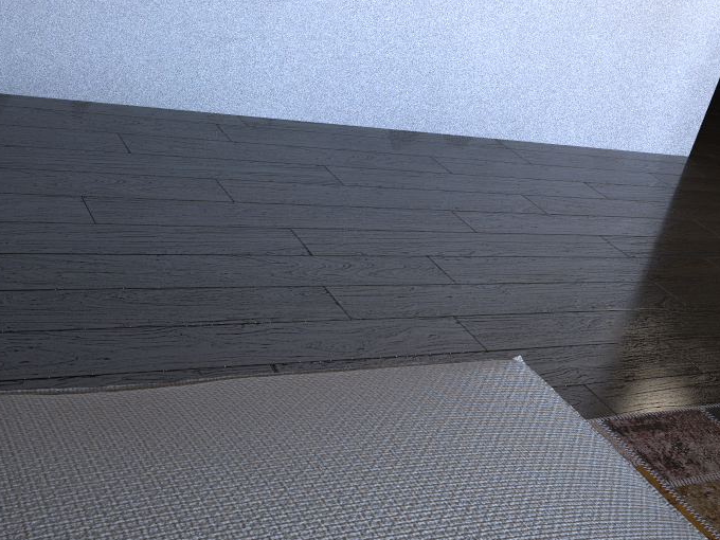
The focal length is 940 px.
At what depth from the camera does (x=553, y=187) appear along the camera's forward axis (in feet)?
10.6

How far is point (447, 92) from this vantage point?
3.44 metres

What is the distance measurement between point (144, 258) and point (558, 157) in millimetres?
2026

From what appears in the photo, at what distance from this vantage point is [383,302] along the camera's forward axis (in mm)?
2129

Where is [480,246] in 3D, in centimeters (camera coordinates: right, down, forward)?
(33, -7, 258)

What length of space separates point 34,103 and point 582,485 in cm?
225

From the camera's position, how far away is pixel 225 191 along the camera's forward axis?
2.51m

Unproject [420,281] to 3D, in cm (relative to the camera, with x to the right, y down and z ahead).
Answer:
(15, 3, 228)

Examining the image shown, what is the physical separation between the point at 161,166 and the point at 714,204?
2.13m

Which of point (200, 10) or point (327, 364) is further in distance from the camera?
point (200, 10)

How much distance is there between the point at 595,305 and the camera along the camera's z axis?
2.39 metres

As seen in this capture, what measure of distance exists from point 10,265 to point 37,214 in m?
0.26

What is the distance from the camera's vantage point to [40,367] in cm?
162

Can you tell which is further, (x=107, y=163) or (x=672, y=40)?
(x=672, y=40)

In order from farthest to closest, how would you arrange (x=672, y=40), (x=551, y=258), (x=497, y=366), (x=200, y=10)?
(x=672, y=40) > (x=200, y=10) > (x=551, y=258) > (x=497, y=366)

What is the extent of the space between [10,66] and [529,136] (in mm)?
1914

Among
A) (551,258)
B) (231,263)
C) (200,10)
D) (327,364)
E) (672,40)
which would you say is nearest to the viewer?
(327,364)

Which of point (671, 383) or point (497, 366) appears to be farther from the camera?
point (671, 383)

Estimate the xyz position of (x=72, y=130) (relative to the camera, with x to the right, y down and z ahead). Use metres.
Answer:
(-0.78, -0.38, 2.65)

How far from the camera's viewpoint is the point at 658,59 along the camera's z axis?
3.80 meters

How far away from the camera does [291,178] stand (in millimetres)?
2711

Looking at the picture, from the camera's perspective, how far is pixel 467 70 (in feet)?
11.2

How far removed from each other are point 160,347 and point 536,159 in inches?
83.1
